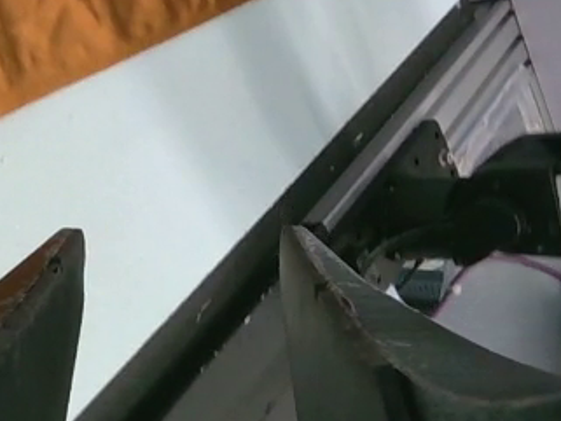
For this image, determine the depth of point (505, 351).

Approximately 0.707 metres.

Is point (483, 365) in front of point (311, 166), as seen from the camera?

Yes.

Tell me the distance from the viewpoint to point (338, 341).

Approximately 0.096 metres.

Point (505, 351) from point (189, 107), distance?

Approximately 0.444 metres.

